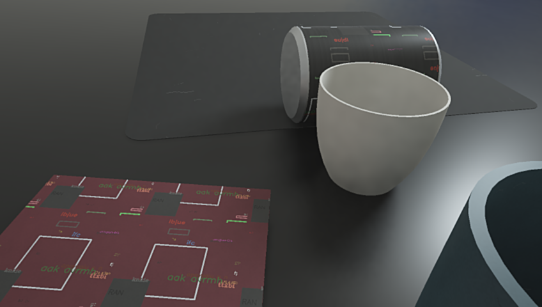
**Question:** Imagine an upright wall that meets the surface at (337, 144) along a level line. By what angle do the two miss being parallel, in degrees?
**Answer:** About 7 degrees

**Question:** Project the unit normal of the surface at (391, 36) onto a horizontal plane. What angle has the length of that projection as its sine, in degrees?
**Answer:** About 20 degrees

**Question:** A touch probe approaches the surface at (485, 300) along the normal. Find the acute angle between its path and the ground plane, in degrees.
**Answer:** About 0 degrees

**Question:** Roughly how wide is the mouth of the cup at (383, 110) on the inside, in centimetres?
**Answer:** About 7.1 cm

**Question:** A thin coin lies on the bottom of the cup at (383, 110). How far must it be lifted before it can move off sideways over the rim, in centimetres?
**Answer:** About 5.8 cm

